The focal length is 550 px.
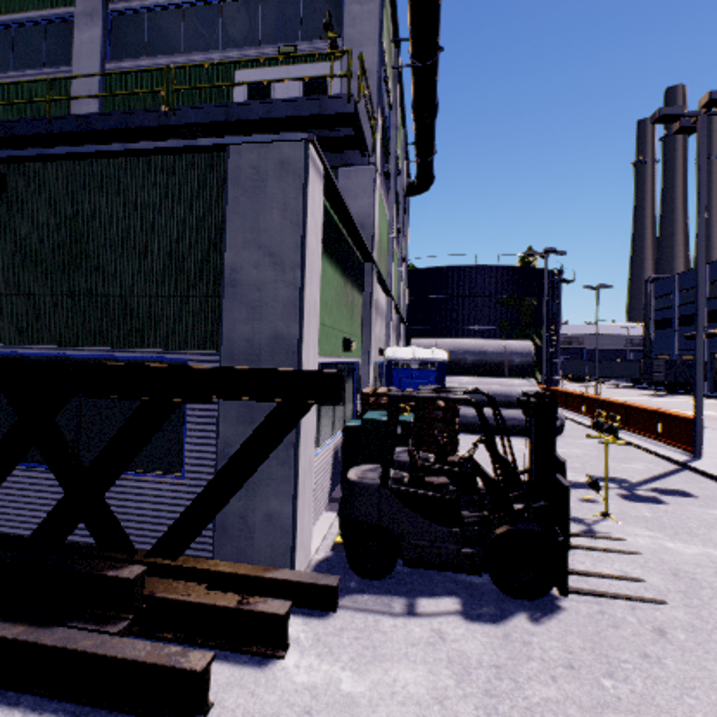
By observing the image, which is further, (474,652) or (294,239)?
(294,239)

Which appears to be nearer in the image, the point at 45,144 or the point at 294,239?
the point at 294,239

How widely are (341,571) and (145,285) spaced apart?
14.0ft

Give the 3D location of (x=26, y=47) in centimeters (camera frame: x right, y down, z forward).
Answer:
(-1022, -958, 1561)

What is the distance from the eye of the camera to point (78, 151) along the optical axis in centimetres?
642

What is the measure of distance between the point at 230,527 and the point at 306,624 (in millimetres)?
1397

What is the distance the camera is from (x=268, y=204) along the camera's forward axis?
620 cm

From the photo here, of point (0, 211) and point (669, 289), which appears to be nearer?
point (0, 211)

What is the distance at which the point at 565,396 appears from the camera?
107 ft

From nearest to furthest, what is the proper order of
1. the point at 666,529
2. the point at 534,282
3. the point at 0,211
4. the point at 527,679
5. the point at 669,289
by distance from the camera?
1. the point at 527,679
2. the point at 0,211
3. the point at 666,529
4. the point at 534,282
5. the point at 669,289

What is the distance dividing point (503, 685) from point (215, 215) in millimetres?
5547

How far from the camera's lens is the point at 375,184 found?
14143 millimetres

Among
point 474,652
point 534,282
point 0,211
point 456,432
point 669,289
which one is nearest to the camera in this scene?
point 474,652

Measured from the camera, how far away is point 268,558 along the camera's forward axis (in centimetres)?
619

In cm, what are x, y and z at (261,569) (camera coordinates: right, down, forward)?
(-108, 228, 599)

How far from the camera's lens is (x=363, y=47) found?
1414 centimetres

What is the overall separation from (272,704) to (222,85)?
11.2 meters

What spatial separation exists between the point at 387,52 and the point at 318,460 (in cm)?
1628

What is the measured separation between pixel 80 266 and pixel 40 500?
3.05 m

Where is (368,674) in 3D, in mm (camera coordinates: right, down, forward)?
(52, 2615, 4714)

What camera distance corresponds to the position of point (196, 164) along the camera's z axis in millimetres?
6520

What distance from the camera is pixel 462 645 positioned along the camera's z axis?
535cm

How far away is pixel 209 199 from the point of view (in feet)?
21.3
